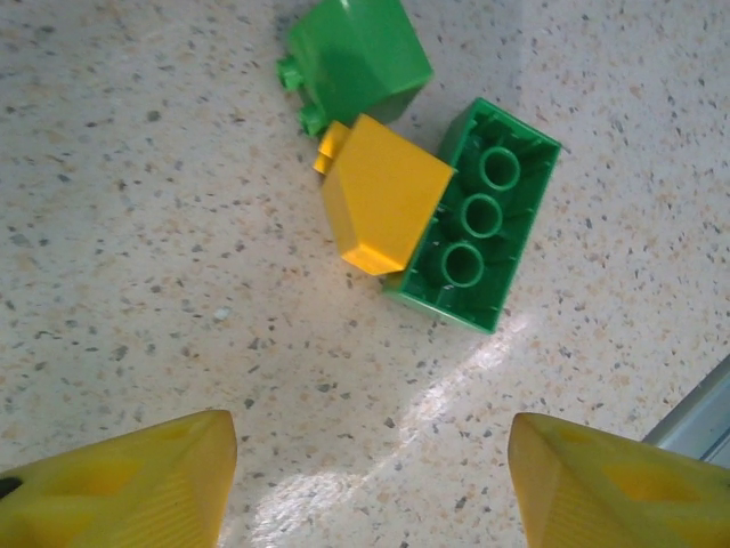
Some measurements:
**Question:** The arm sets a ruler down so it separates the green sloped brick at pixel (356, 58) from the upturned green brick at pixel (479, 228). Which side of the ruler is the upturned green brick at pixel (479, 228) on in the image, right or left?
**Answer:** right

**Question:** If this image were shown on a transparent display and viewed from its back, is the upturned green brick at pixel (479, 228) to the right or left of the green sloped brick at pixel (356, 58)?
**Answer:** left

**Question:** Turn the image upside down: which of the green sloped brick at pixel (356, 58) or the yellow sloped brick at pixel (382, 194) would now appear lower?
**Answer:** the green sloped brick

